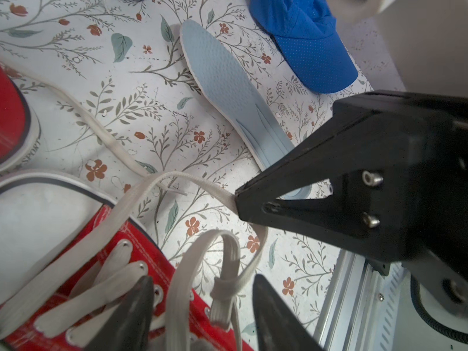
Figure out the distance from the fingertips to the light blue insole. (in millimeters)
Distance is 208 mm.
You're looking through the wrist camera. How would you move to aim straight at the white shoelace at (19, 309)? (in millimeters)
Move the gripper 93 mm to the left and 11 mm down.
